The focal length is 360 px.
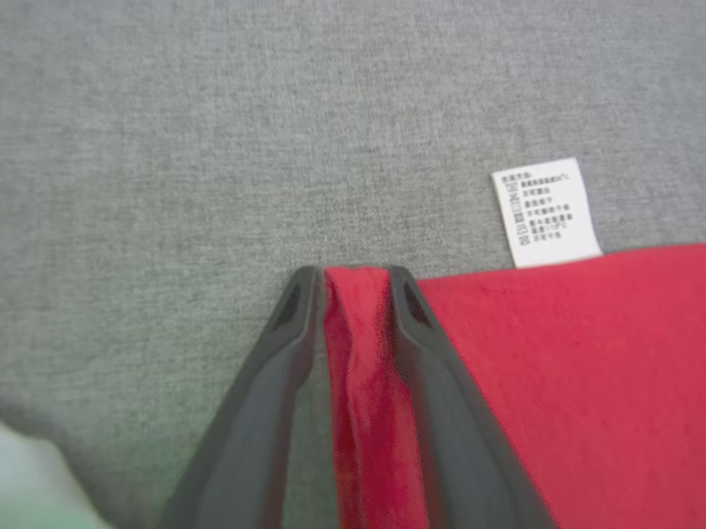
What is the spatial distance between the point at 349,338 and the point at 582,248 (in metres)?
0.071

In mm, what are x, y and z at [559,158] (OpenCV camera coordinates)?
(60, -31, 103)

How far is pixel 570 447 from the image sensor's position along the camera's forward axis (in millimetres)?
97

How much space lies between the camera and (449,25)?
11.0 cm

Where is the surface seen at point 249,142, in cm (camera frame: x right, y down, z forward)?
(-2.8, -3.3, 9.8)

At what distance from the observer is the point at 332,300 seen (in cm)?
9.7

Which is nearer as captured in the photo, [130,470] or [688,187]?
[130,470]

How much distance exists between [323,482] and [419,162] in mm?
87

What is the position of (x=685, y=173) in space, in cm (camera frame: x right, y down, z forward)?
(10.3, -2.8, 10.6)

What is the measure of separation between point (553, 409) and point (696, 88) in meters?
0.116

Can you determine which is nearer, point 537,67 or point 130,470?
point 130,470

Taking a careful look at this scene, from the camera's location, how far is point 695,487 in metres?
0.097

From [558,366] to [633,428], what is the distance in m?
0.028

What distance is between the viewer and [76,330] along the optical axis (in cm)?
8.8

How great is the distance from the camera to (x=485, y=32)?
0.361 ft

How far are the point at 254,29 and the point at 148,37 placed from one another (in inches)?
1.18

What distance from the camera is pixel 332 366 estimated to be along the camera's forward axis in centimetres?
9.6

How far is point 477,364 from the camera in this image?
0.099 m

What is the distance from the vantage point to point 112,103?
0.321 ft

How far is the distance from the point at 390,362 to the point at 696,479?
0.095m
